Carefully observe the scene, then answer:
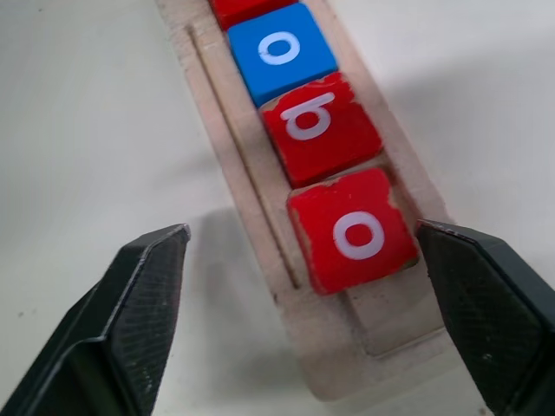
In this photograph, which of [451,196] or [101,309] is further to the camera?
[451,196]

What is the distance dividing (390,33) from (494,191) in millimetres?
70

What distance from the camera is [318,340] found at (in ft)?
0.33

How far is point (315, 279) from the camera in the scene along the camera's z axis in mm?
100

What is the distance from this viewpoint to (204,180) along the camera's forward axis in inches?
4.73

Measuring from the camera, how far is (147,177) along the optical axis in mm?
122

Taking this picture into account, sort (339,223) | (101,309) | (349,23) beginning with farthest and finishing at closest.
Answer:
1. (349,23)
2. (339,223)
3. (101,309)

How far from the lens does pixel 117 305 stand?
61 mm

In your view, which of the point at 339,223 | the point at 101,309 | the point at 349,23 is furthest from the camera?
the point at 349,23

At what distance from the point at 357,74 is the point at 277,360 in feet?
0.33

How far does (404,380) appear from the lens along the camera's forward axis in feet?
0.32

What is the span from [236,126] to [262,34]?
35 millimetres

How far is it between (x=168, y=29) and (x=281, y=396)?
0.461 feet

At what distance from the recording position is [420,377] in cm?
9.7

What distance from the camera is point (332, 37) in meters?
0.13

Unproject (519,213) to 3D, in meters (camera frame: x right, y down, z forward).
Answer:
(0.079, 0.002, 0.109)

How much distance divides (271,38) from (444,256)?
0.09 meters

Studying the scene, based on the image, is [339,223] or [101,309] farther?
[339,223]

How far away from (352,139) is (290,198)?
1.10 inches

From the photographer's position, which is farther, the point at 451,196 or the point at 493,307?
the point at 451,196

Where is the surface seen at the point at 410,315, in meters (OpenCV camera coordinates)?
(0.040, 0.032, 0.100)

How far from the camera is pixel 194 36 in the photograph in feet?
0.44

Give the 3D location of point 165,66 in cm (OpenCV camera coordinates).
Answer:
(-4.3, -5.6, 13.4)
